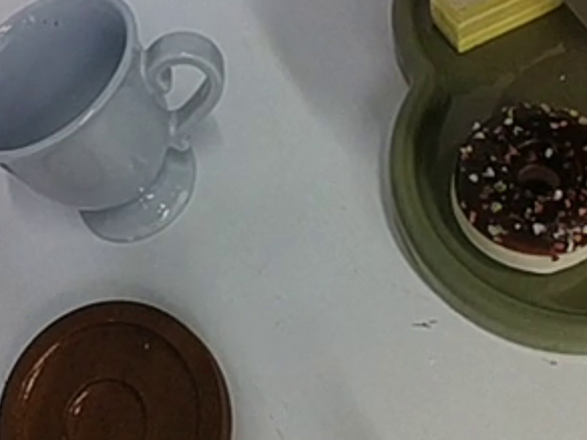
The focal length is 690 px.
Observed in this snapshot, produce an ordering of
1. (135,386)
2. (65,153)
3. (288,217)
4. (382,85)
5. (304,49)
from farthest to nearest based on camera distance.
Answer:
1. (304,49)
2. (382,85)
3. (288,217)
4. (135,386)
5. (65,153)

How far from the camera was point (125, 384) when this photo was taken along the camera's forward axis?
0.921 ft

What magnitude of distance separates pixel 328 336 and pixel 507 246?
81 millimetres

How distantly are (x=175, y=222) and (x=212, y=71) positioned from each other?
0.09m

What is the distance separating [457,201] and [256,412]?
114 mm

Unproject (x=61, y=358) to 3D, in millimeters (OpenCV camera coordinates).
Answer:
(-103, 63, 292)

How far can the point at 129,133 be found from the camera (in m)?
0.26

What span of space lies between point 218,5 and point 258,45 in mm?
46

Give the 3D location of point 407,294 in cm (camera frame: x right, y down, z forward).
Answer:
(4.6, 3.0, 27.5)

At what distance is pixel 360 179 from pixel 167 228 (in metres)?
0.09

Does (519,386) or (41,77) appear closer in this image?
(519,386)

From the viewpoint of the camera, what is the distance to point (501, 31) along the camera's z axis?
0.990 feet

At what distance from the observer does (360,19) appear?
35.0 cm

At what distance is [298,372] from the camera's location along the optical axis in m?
0.27

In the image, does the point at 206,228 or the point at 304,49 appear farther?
the point at 304,49

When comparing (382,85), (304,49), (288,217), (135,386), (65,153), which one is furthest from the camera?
(304,49)

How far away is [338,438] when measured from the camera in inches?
10.04

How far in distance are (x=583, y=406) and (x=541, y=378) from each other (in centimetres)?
2.0

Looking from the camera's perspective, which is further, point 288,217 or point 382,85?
point 382,85

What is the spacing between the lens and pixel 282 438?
0.26m

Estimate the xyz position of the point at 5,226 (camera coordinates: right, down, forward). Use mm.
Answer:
(-155, 5, 348)

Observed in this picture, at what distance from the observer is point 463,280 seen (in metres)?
0.26

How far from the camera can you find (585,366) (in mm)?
242
